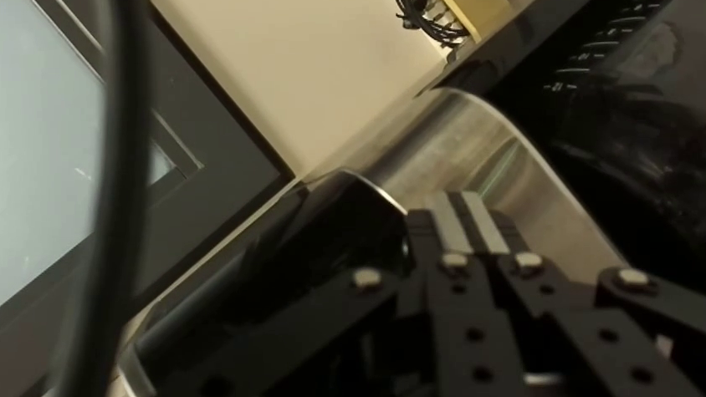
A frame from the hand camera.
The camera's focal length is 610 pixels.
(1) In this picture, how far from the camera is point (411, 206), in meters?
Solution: Approximately 0.177 meters.
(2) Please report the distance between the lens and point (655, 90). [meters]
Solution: Point (655, 90) sits about 0.237 meters away.
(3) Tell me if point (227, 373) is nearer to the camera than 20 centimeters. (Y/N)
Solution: Y
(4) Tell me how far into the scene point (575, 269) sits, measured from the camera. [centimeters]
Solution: I'd estimate 18.5 centimeters.
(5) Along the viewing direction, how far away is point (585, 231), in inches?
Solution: About 7.3 inches from the camera.
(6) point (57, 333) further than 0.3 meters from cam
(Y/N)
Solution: Y
